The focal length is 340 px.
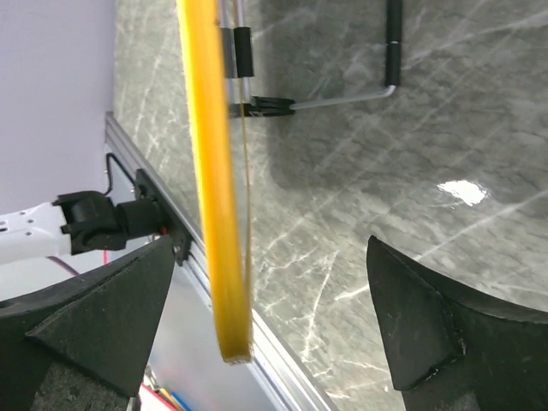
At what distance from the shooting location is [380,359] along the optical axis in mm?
284

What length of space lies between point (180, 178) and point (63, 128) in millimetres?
357

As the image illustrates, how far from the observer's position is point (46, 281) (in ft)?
2.773

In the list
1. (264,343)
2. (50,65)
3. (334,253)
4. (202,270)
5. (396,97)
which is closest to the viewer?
(396,97)

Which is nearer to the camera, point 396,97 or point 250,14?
point 396,97

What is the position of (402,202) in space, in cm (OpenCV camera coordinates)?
(8.8, -0.1, 24.4)

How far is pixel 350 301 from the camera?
0.977 ft

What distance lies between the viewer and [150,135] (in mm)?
563

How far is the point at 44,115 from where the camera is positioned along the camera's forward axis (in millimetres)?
642

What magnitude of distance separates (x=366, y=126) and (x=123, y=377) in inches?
8.63

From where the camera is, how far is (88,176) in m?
0.776

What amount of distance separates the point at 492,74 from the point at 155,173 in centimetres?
51.3

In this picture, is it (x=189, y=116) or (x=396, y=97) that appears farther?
(x=189, y=116)

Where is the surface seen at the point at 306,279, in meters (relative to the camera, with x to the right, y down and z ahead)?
(0.025, 0.076, 0.336)

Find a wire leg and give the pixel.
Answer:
[390, 51]

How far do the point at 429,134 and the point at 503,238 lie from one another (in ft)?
0.256

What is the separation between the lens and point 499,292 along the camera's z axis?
20.5 centimetres

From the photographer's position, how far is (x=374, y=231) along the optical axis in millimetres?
266
